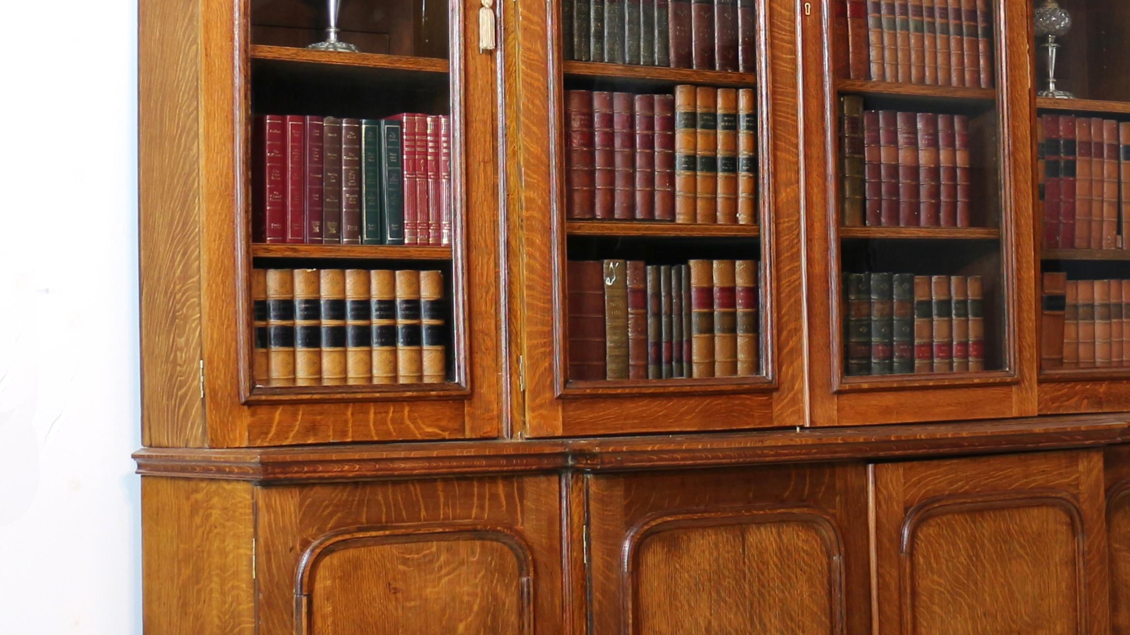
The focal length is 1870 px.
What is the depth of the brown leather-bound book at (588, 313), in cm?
291.6
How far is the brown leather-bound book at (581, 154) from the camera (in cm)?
294.5
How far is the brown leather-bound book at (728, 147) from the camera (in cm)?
308.0
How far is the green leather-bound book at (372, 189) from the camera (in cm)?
283.4
